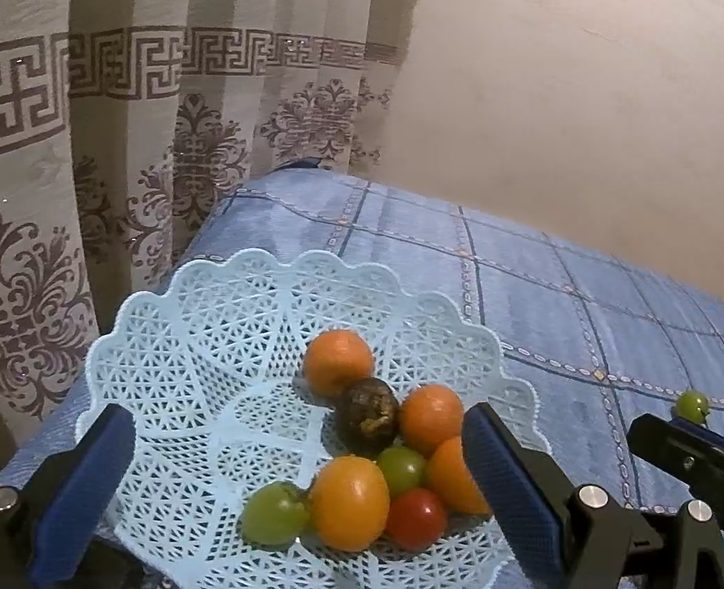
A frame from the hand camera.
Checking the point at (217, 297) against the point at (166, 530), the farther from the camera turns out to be the point at (217, 297).
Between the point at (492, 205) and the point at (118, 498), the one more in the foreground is the point at (118, 498).
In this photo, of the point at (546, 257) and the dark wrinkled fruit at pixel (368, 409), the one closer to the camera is the dark wrinkled fruit at pixel (368, 409).
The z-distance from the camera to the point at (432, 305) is 261 millimeters.
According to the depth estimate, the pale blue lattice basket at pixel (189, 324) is 219 millimeters from the camera.
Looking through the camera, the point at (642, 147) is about 966 millimeters away.
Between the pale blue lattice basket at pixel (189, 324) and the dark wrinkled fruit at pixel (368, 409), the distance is 106 millimeters.
